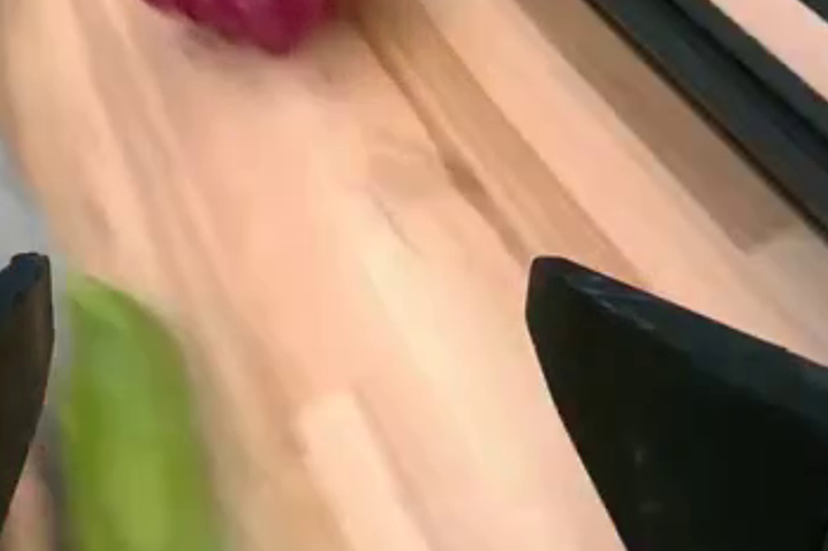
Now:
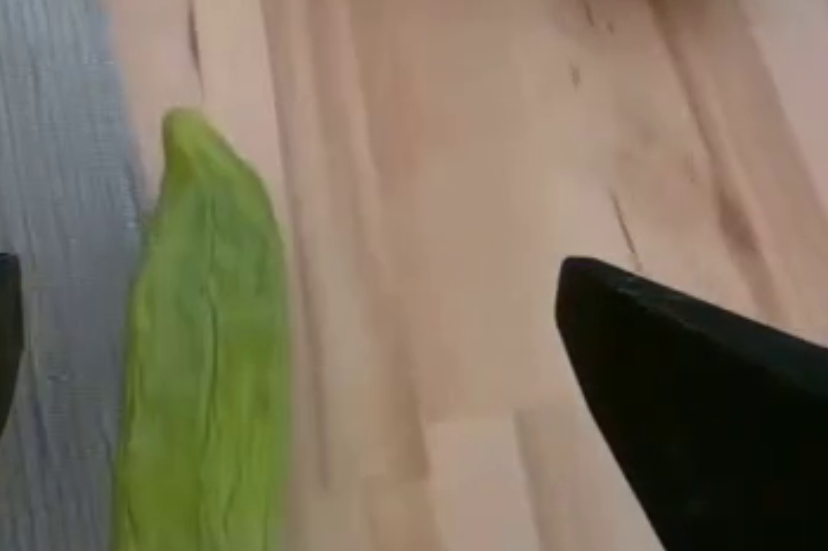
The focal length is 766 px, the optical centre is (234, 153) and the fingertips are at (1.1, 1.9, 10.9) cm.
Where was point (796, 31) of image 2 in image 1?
[462, 11]
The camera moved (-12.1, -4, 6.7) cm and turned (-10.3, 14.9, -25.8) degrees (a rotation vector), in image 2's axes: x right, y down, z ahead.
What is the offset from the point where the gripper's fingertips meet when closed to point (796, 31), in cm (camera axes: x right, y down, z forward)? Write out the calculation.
Same point in image 1: (462, 11)
Lens distortion: small
Corrected for the turn = (462, 11) rotated by (10.3, -14.9, 25.8) degrees = (335, -52)
Parallax in x = 335 - 796 = -461 px
Pixels from centre = 335 - 234 = 101 px
Depth = (focal length * move right - pixels from centre * move ahead) / parallax = (766 * (-12.1) - 101 * 6.7) / (-461) = (-9268.6 - 676.7) / (-461) = -9945.3 / (-461) = 21.6 cm
Right of the camera ~ 16.0 cm
Down from the camera ~ -3.5 cm
Offset = (right, down, depth) - fingertips = (16.0, -3.5, 21.6) - (1.1, 1.9, 10.9) = (14.9, -5.4, 10.7) cm
Would the fingertips close on that exact spot? no
